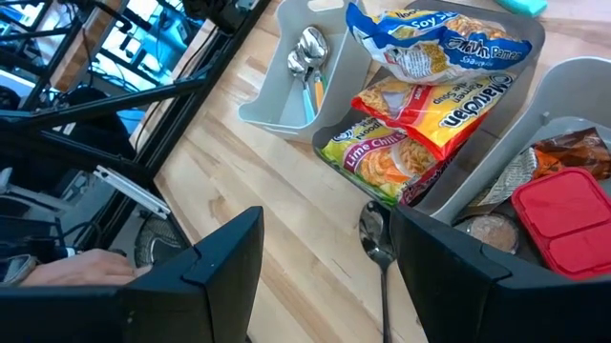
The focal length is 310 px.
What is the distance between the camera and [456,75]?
0.258 m

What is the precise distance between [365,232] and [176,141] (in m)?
0.466

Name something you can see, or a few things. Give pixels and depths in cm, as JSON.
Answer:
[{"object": "red-lidded tub", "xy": [563, 219], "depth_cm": 19.8}]

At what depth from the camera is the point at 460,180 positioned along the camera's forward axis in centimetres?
31.4

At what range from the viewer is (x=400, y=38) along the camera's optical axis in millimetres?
242

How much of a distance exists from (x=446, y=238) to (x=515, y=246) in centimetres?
19.8

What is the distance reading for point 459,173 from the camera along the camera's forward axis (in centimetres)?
31.7

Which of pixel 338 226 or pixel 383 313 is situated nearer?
pixel 383 313

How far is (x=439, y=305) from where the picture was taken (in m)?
0.076

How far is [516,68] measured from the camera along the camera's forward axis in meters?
0.287

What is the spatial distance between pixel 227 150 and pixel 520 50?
42.7 centimetres

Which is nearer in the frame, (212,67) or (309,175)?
(309,175)

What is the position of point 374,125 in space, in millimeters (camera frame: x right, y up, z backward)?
(73, 45, -318)

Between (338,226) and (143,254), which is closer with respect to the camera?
(338,226)

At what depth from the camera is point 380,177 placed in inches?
10.92

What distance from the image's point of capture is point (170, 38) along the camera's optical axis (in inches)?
95.22

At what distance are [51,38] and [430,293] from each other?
2.040m

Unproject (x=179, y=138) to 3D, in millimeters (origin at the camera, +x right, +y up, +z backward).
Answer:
(-255, 62, -635)
